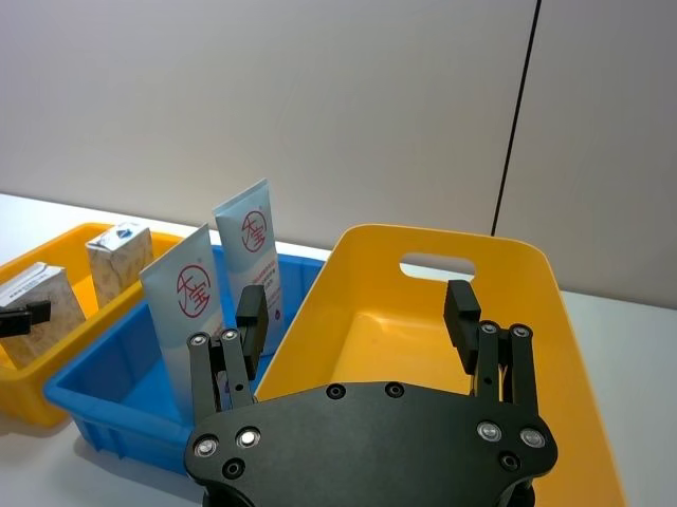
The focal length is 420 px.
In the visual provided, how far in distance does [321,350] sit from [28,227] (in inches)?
23.15

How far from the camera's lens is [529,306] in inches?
14.15

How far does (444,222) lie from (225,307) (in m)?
0.296

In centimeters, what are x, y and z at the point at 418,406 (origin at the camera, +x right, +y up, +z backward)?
(2.2, -4.3, -11.6)

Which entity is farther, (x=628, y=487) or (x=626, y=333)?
(x=626, y=333)

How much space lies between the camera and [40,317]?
34.3cm

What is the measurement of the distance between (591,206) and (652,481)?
0.272 m

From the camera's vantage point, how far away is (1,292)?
0.338 metres

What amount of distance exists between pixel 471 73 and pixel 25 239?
2.208ft

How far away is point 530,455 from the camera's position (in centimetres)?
10.3

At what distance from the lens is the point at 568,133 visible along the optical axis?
0.429m

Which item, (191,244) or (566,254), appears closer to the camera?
(191,244)

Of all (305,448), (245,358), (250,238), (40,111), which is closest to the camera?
(305,448)

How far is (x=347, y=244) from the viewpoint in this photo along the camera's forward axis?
43.1 centimetres

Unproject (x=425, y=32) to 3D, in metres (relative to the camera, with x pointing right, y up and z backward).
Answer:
(0.087, 0.224, -0.421)

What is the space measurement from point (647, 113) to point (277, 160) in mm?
416

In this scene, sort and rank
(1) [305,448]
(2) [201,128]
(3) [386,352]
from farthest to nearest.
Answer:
1. (2) [201,128]
2. (3) [386,352]
3. (1) [305,448]

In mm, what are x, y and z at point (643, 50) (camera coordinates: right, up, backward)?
(275, 183, -374)

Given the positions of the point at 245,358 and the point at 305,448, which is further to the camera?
the point at 245,358

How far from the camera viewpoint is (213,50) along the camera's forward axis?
0.506m

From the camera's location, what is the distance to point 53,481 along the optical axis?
0.318 m

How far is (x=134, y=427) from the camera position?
0.921 feet

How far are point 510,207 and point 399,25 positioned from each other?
9.41 inches
